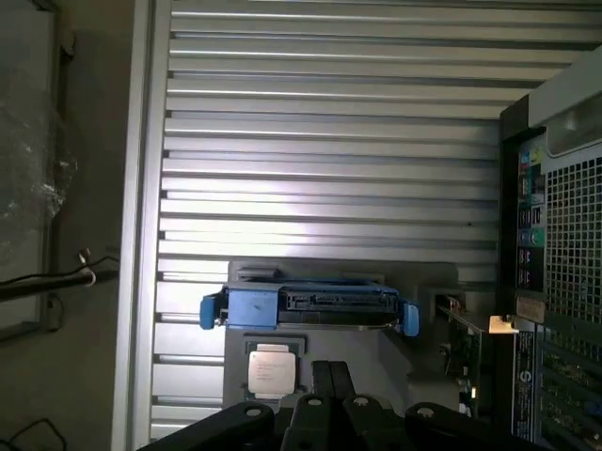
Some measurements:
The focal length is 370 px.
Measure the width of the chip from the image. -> 42 mm
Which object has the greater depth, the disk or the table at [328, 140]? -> the table
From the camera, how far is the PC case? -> 273 mm
